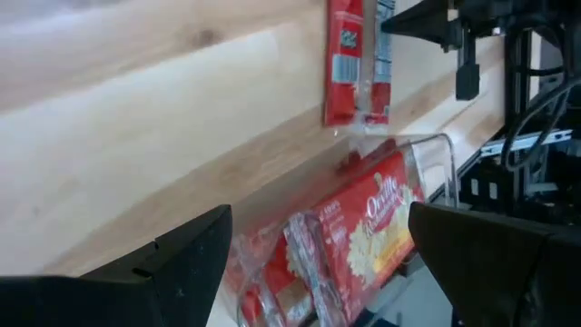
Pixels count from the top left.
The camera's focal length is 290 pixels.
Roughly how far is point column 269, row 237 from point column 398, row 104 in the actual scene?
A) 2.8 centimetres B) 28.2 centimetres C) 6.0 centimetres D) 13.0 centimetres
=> B)
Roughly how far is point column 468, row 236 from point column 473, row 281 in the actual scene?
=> 1.1 centimetres.
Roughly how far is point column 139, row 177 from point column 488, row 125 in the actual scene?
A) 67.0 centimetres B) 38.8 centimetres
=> A)
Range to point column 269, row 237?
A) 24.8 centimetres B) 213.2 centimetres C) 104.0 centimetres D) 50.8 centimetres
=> A)
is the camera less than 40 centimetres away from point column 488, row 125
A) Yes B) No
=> B)
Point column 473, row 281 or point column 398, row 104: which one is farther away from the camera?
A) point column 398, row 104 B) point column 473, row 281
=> A)
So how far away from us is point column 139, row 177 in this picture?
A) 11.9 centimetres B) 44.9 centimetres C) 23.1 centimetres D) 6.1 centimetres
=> C)
